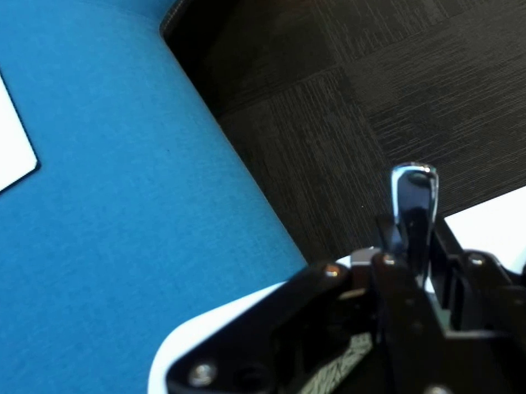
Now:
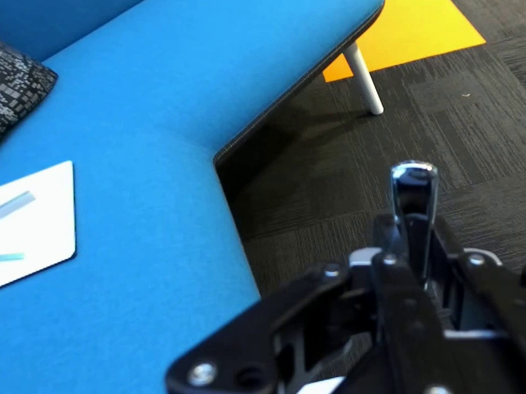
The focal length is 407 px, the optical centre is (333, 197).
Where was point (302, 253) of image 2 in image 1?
[280, 122]
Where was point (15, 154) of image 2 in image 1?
out of view
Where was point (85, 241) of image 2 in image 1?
[45, 149]
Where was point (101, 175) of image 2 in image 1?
[34, 70]
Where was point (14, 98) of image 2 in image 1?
out of view
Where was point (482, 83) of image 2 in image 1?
out of view
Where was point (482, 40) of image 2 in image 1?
out of view
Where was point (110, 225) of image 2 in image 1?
[66, 127]
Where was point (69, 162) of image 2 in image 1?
out of view
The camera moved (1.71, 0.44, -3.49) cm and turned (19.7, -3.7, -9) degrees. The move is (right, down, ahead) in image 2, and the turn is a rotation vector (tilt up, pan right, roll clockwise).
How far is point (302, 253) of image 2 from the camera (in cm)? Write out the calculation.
In image 1: (280, 122)
Lens distortion: small
Corrected for the turn = (280, 122) rotated by (-19.7, 3.7, 9) degrees = (308, 258)
Disparity in x = 308 - 302 = 6 px, too small to triangulate
Depth by eye ≈ 104.0 cm
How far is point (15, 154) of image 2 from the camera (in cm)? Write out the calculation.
In image 1: out of view, so can't triangulate
Depth by eye ≈ 70.9 cm
